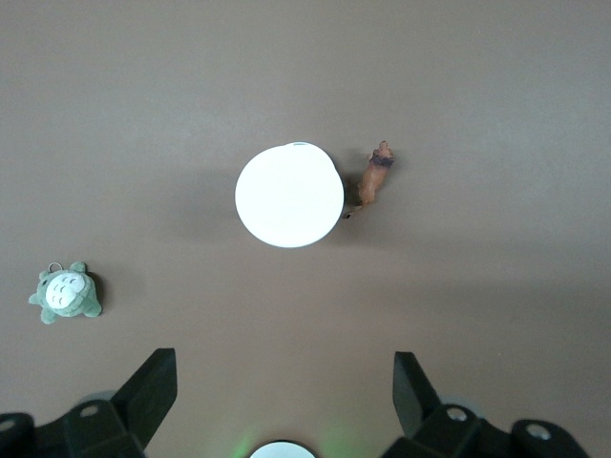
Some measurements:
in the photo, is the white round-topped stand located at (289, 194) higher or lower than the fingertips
higher
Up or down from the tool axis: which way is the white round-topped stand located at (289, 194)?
up
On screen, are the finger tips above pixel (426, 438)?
yes
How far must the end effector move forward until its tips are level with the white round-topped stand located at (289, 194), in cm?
24 cm
